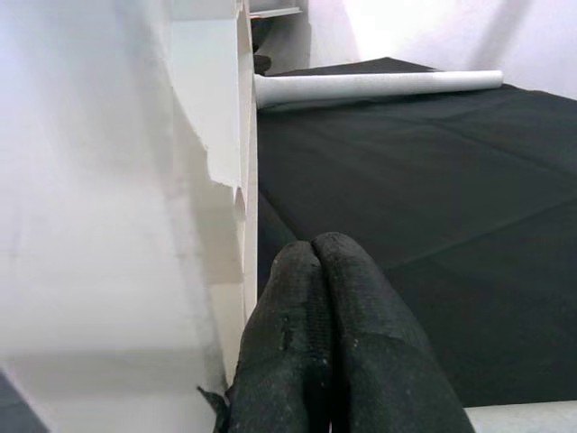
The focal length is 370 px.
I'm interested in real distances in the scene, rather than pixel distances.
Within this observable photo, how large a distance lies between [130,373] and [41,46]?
0.067 m

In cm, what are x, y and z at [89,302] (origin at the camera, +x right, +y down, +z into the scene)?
(-3.7, 1.6, 6.7)

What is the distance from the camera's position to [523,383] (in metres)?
0.223

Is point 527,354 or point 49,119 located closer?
point 49,119

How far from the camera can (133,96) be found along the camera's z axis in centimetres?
7.6

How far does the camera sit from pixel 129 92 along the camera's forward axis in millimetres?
76

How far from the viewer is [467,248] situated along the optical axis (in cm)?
34.4

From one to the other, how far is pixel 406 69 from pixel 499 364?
80.1 cm

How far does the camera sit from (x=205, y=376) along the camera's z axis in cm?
7.5

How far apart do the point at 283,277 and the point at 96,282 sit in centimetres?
3.4

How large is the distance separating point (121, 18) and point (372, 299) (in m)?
0.072

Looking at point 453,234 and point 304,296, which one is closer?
point 304,296

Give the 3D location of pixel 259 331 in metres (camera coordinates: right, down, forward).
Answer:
(-0.005, 0.019, 0.061)

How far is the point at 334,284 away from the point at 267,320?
1.6cm

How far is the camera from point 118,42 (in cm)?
7.3

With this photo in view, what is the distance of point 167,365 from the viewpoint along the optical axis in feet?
0.239

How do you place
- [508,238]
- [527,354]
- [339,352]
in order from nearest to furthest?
[339,352] < [527,354] < [508,238]

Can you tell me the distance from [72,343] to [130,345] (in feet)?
0.038

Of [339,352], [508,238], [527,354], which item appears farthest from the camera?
[508,238]

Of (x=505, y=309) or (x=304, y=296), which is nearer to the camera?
(x=304, y=296)

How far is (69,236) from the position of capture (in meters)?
0.066

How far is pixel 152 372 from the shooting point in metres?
0.073

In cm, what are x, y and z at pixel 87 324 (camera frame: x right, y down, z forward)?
(-3.9, 2.1, 6.9)
